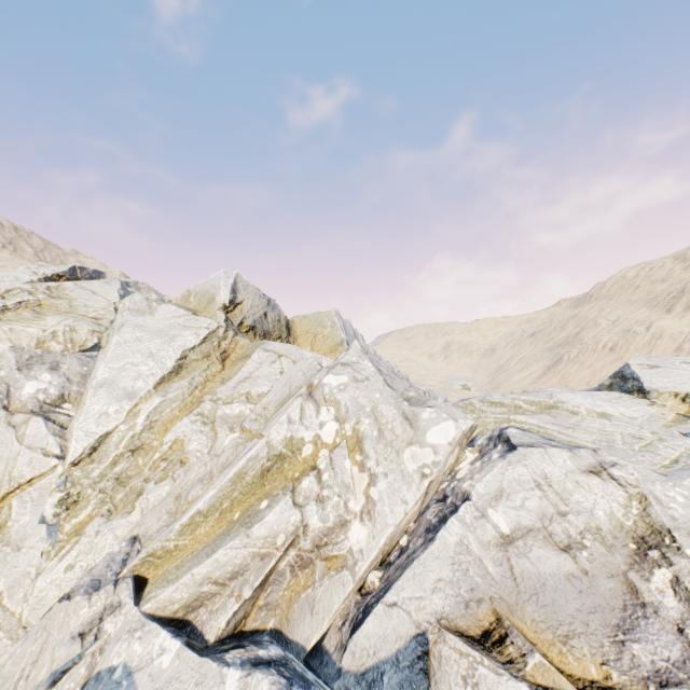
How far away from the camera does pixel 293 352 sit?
14.9m

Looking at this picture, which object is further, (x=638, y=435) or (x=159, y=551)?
(x=638, y=435)

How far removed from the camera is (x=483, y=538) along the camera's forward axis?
6156 millimetres

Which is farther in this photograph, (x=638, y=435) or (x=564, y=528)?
(x=638, y=435)

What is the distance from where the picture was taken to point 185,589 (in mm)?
6578

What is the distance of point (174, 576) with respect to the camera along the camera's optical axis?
693cm

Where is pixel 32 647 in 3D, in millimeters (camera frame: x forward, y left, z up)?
(7203, 6517, -6314)

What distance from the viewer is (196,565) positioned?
6746mm

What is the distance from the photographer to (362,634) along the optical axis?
18.3 ft

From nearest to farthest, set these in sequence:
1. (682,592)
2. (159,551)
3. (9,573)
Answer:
1. (682,592)
2. (159,551)
3. (9,573)

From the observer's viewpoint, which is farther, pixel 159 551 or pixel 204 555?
pixel 159 551

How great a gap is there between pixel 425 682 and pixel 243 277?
1708 cm

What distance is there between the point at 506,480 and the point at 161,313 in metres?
15.4

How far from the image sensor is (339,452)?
788 cm

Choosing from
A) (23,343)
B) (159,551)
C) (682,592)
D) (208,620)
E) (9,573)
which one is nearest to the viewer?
(682,592)

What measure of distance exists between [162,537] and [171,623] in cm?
179

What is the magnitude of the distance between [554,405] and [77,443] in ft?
58.6

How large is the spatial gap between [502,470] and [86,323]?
19.9m

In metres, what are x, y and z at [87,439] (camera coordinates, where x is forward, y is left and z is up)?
(11.85, 8.83, -3.24)

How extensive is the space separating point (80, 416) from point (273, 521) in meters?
9.72

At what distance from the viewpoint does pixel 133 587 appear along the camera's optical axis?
7109 millimetres

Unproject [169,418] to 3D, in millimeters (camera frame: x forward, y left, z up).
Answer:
(13109, 6657, -2806)

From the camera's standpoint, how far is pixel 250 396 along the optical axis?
44.4 ft
